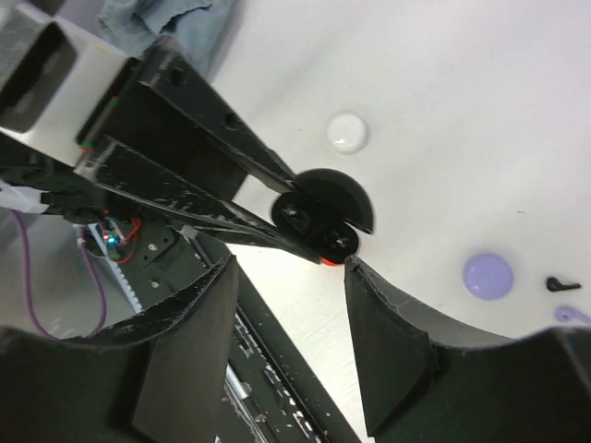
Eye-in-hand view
Which is farther away in this picture, the surface at 391,348 or the white round case at 349,132? white round case at 349,132
The surface at 391,348 and the surface at 138,175: distance? I need it in meters. 0.135
What distance separates the lavender earbud at 572,315 from the black earbud at 554,284? I need it in meters. 0.034
depth from camera for the surface at 315,419
I need it in meters. 0.438
How far from the camera would you say the lavender earbud at 572,315 is? I need it in meters. 0.372
